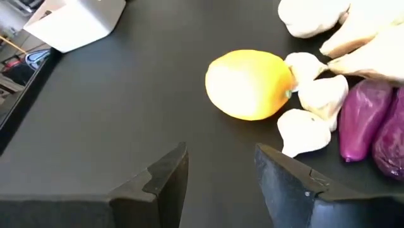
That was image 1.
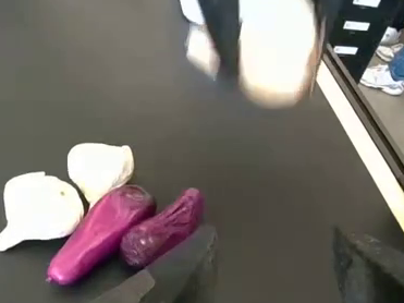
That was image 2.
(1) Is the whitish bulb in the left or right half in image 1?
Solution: right
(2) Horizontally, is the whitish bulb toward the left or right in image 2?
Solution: left
